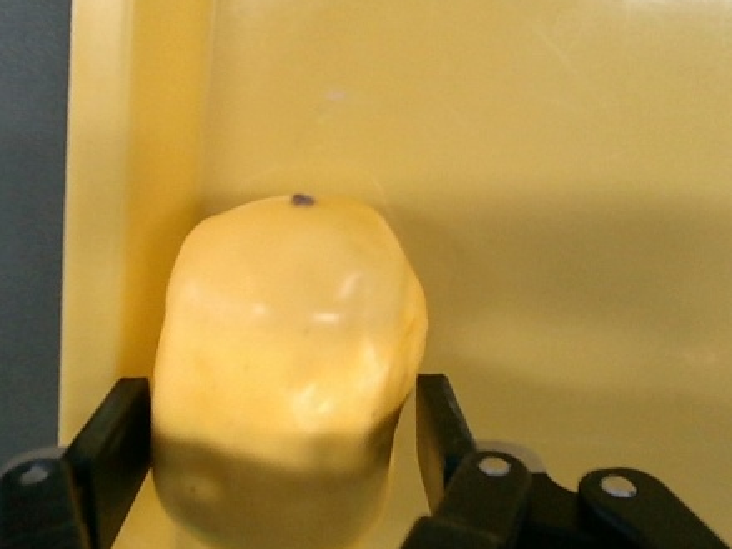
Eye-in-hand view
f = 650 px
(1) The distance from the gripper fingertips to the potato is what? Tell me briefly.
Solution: Roughly 4.7 cm.
